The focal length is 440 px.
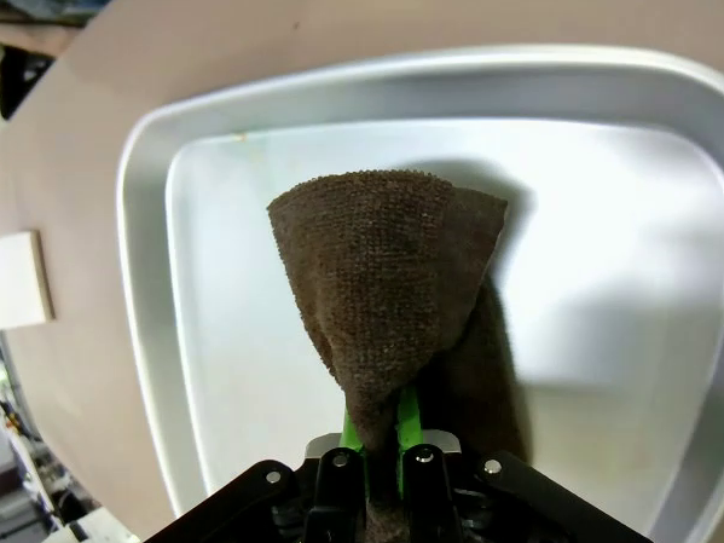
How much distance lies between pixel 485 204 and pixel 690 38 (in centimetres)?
8.5

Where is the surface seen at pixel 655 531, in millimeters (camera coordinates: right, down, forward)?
(112, 99, 120)

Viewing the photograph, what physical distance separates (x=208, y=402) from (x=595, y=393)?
0.216 metres

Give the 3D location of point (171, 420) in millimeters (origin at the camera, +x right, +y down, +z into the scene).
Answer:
(-125, 97, 260)

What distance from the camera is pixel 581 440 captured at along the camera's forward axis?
13.5cm

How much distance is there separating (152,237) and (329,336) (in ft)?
0.575

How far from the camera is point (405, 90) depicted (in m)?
0.134

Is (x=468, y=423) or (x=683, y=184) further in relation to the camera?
(x=468, y=423)

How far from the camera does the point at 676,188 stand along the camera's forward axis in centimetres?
10.4

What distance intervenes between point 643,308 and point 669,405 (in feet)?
0.114

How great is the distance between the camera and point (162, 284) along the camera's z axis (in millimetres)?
249

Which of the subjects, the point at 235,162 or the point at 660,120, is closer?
the point at 660,120

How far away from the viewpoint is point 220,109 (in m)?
0.177

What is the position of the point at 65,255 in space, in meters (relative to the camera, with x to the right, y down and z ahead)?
(-0.289, -0.016, 0.365)

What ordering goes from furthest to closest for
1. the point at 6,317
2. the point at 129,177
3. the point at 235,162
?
the point at 6,317 → the point at 129,177 → the point at 235,162

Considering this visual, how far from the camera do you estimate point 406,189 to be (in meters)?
0.113

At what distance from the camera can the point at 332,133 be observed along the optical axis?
16.7 cm

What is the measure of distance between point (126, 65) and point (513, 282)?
27.4cm

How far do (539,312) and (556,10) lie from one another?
0.322 feet

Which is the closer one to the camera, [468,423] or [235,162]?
[468,423]

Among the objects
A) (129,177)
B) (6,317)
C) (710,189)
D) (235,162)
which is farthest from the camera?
(6,317)

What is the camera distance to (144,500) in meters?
0.396

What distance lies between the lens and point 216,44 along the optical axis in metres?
0.194
